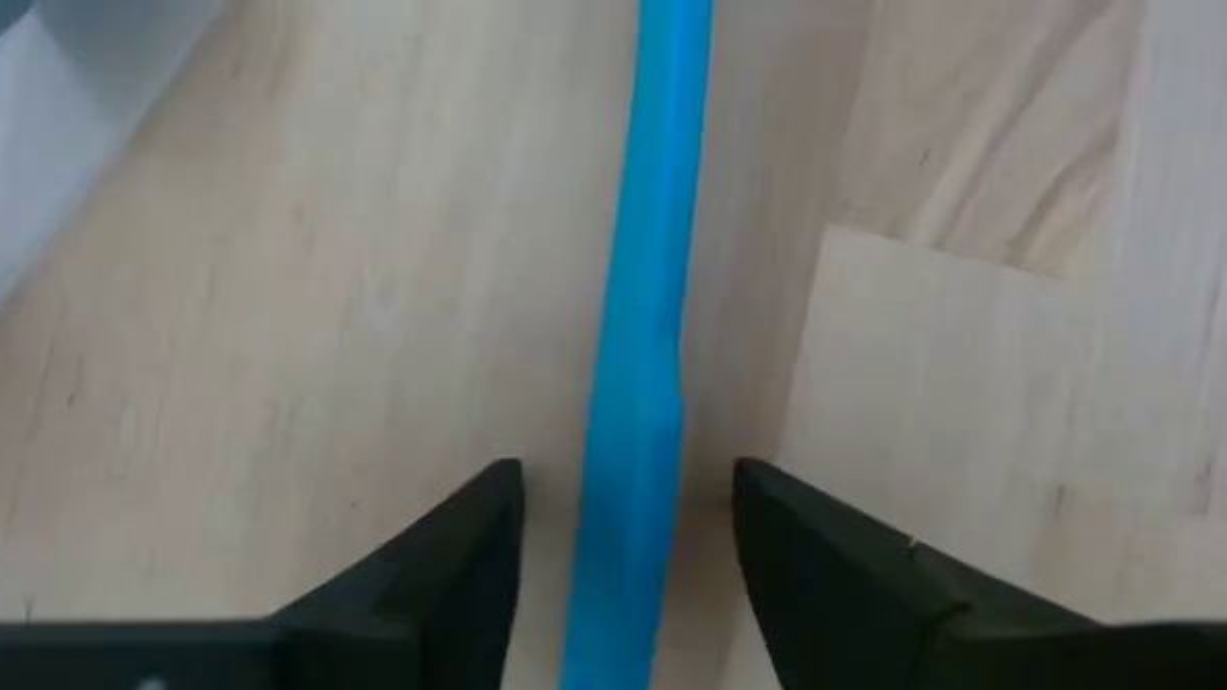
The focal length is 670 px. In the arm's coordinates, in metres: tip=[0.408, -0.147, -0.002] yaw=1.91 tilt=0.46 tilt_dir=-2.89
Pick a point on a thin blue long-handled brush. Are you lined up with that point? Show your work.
Thin blue long-handled brush: pixel (641, 354)
Going straight down, the gripper lands at: (632, 494)
Gap right in the picture ≈ -0.001 m
Gap up in the picture ≈ 0.021 m
Picture right, in the arm's axes = (cos(yaw), sin(yaw)) = (cos(1.91), sin(1.91)) = (-0.333, 0.943)
Picture up, in the arm's axes = (-sin(yaw), cos(yaw)) = (-0.943, -0.333)
Move = gap right × picture right + gap up × picture up = -0.001 × (-0.333, 0.943) + 0.021 × (-0.943, -0.333) = (-0.019, -0.008) m
New position = tip + move = (0.408, -0.147) + (-0.019, -0.008) = (0.389, -0.155) m
Length of the move = √((-0.019)² + (-0.008)²) = 0.021 m
Lined up (within 0.02 m)? 0.021 ≥ 0.02, so no
